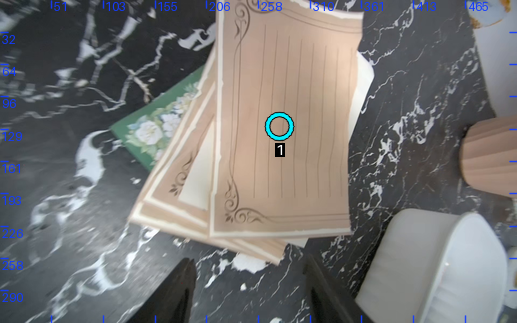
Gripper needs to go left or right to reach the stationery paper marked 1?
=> right
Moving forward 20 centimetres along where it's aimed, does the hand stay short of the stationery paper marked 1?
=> Nope
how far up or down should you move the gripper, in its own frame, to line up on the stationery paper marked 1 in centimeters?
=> up by 4.4
